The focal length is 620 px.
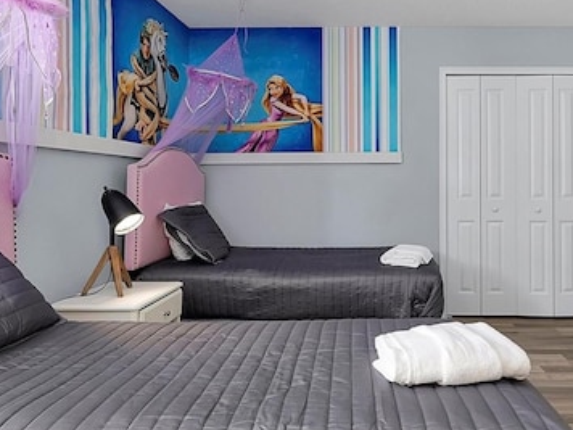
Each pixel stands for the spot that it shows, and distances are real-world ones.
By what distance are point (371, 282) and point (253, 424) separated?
86.9 inches

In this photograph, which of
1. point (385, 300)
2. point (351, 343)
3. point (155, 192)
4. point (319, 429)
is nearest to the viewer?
point (319, 429)

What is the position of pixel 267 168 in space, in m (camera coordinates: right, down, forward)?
(-0.15, -0.40, 5.30)

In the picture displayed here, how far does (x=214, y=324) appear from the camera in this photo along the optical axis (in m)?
2.51

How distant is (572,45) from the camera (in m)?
5.03

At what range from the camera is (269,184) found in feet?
17.4

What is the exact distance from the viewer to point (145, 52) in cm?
439

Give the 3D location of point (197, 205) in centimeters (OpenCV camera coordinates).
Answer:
(-66, -7, 464)

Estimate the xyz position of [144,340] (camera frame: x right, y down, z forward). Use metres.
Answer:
(-0.51, 0.45, 2.25)

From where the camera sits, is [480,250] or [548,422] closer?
[548,422]

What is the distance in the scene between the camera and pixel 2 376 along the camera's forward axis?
1.81 metres

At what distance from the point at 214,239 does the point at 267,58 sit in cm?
181

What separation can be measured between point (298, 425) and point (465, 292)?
409cm

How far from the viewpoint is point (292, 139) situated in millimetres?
5282

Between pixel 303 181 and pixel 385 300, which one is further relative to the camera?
pixel 303 181

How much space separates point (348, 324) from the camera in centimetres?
243

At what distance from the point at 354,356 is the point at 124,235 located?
7.43 ft

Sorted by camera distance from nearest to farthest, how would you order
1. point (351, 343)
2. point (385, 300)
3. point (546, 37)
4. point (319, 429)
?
point (319, 429) → point (351, 343) → point (385, 300) → point (546, 37)

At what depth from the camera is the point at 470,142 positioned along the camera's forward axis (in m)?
5.15

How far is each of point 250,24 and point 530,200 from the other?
109 inches

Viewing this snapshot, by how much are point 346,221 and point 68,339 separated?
3.29 metres

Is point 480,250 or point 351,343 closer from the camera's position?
point 351,343

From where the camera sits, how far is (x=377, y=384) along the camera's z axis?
5.52 ft
